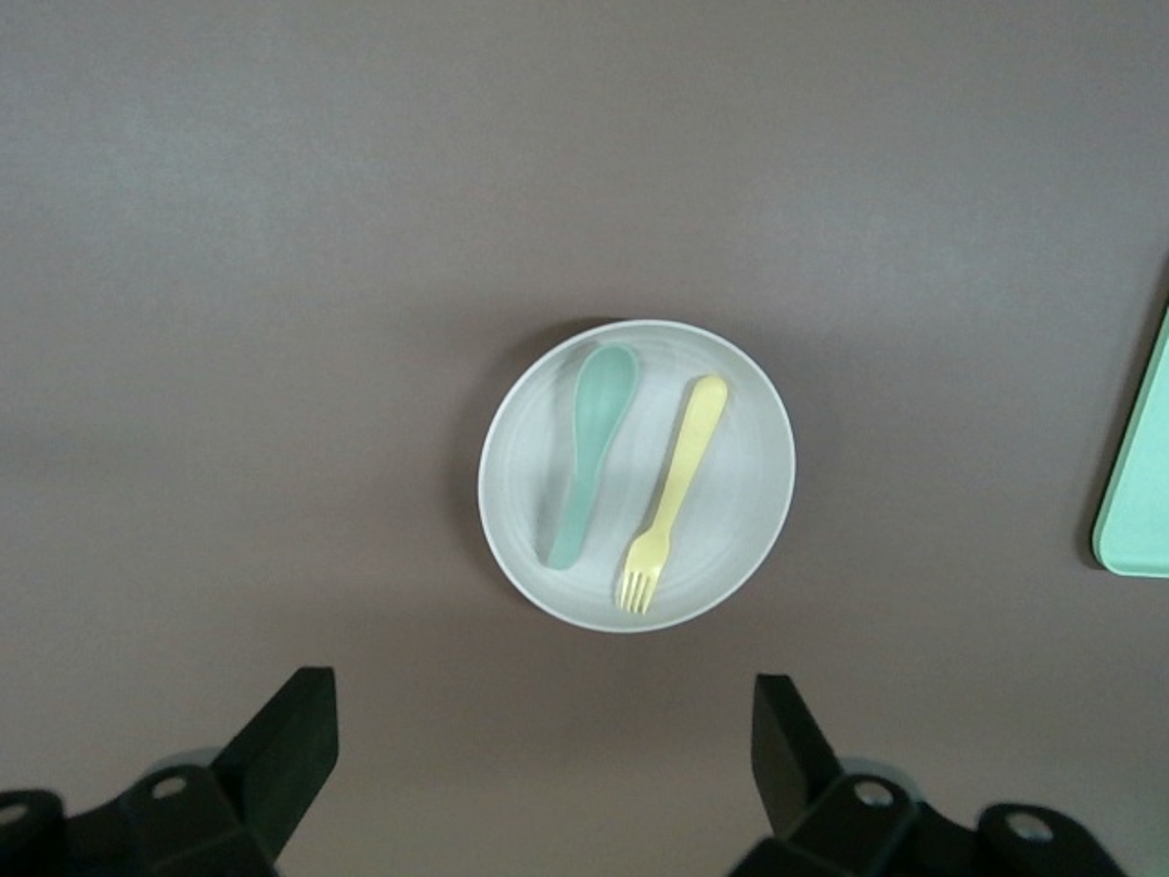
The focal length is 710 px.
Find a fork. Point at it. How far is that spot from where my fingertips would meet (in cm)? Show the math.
Where the fingertips would meet: at (545, 714), depth ≈ 16.4 cm
Fork: at (647, 556), depth ≈ 46.5 cm
Forward = object depth - fingertip depth = 46.5 - 16.4 = 30.1 cm
Right of the fingertips ≈ 4.8 cm
Down from the fingertips ≈ 1.0 cm
Distance = √(forward² + right² + down²) = √(30.1² + 4.8² + 1.0²) = 30.5 cm
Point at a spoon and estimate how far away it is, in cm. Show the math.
Location: (607, 382)
Opposite edges: (546, 564), (618, 346)
Apparent size = √((618 - 546)² + (564 - 346)²) = 230 px
Actual size ≈ 14.6 cm
Distance from the camera = focal length · actual size / apparent size = 710 · 14.6 / 230 = 45.1 cm
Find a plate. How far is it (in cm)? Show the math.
Location: (737, 503)
Opposite edges: (479, 475), (793, 475)
Apparent size = 793 - 479 = 314 px
Actual size ≈ 19.8 cm
Distance from the camera = focal length · actual size / apparent size = 710 · 19.8 / 314 = 44.8 cm
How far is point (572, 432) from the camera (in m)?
0.44
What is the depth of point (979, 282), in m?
0.47
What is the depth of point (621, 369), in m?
0.42
